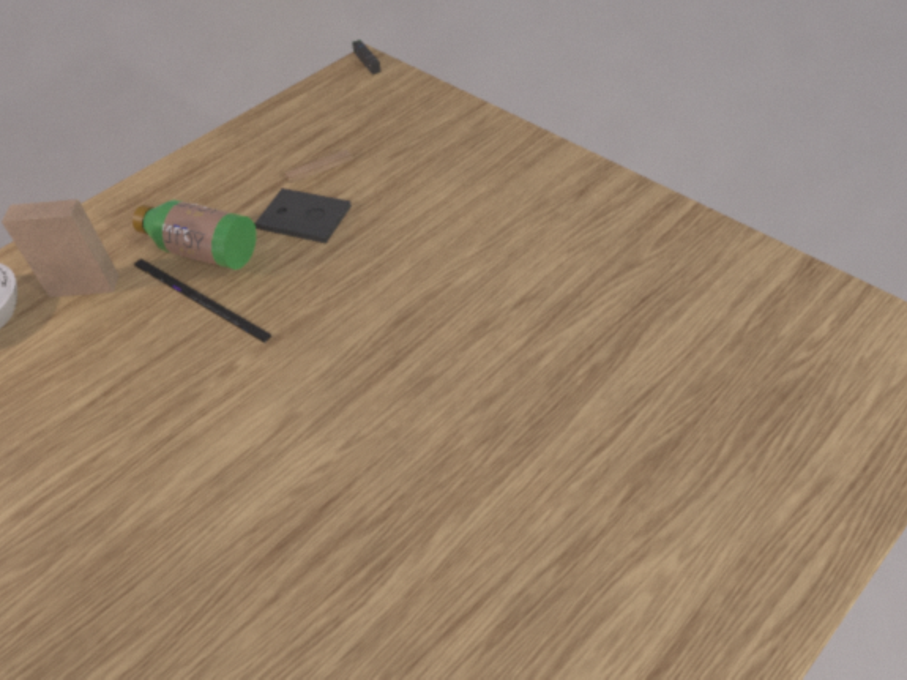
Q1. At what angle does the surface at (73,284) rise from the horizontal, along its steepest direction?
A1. 90 deg

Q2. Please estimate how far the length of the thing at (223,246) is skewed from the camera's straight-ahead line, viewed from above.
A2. 63 deg

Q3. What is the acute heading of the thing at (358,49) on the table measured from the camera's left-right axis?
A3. 63 deg

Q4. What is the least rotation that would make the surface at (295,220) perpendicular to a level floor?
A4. 89 deg

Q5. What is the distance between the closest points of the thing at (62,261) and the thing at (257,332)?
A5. 1.8cm

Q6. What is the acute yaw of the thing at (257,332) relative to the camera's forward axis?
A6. 49 deg

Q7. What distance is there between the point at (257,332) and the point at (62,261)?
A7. 21.2cm

